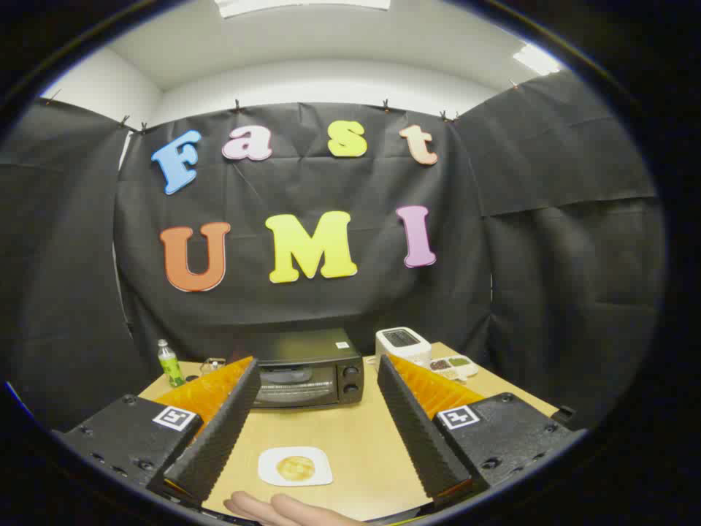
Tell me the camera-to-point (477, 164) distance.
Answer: 1.055 metres
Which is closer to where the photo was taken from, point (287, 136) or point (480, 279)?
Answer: point (287, 136)
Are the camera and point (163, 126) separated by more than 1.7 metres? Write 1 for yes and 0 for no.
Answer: 0
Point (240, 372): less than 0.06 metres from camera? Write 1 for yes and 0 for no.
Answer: 0
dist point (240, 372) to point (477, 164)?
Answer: 1.388 metres
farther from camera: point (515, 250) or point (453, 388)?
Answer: point (515, 250)
